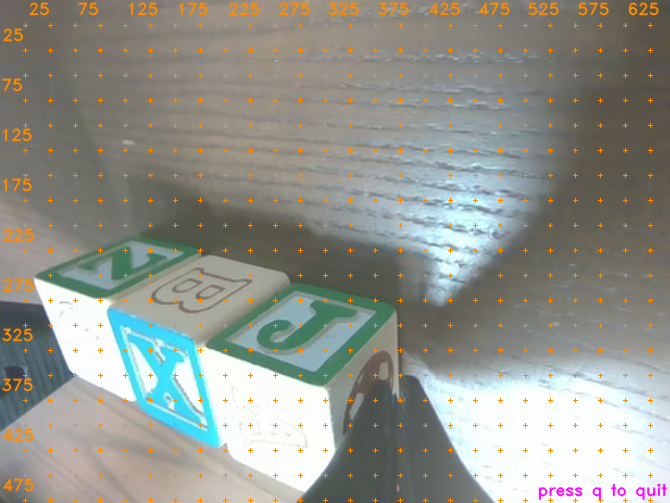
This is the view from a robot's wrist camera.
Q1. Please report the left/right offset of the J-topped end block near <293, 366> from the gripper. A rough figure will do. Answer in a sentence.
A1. The off-center distance of the J-topped end block near <293, 366> from the gripper centerline is 17 millimeters to the left.

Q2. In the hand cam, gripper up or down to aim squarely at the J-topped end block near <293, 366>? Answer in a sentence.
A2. To line up on the J-topped end block near <293, 366>, the camera view shows the gripper should go up.

